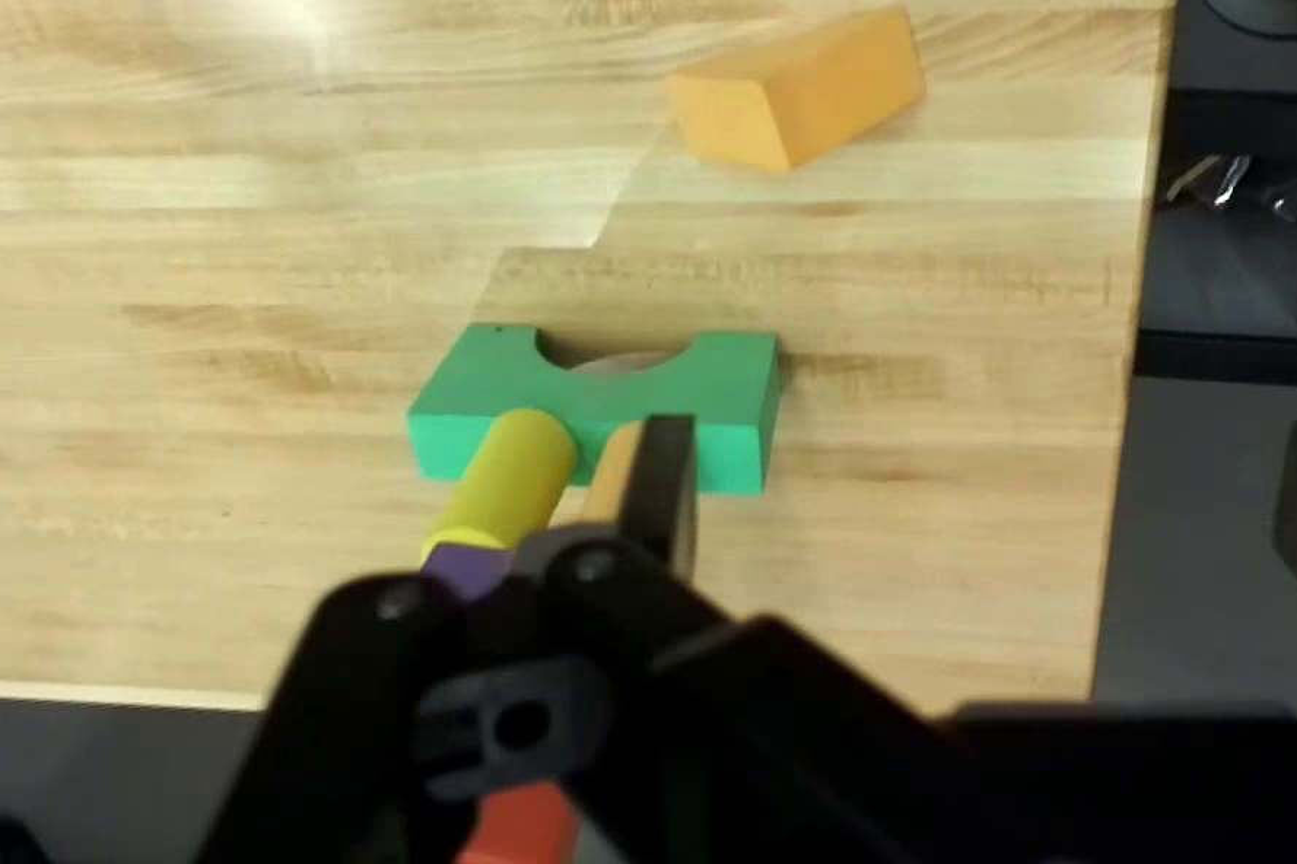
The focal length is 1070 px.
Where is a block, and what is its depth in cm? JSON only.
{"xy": [771, 102], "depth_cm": 39.4}
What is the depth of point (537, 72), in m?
0.45
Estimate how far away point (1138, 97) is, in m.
0.43
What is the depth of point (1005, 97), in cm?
43.6
